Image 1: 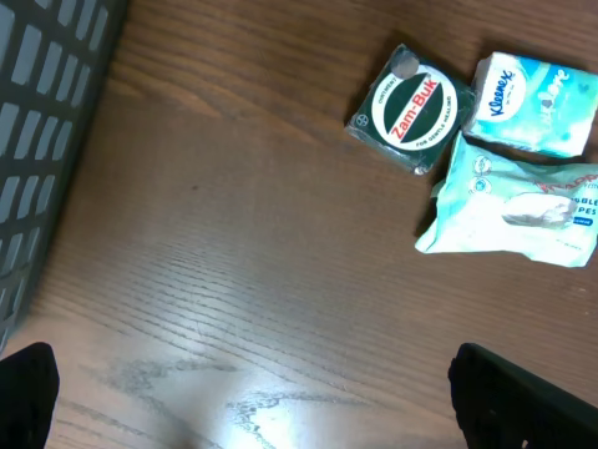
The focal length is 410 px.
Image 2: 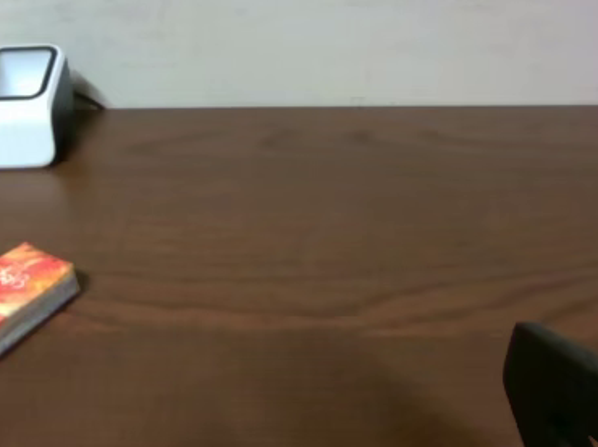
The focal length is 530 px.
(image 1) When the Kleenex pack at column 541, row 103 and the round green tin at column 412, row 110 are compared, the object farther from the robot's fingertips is the Kleenex pack.
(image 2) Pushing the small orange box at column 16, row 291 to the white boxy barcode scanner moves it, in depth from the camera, farther
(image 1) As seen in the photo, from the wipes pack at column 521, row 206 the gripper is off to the left.
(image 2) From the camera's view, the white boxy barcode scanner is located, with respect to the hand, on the left.
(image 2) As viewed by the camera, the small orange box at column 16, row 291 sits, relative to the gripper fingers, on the left.
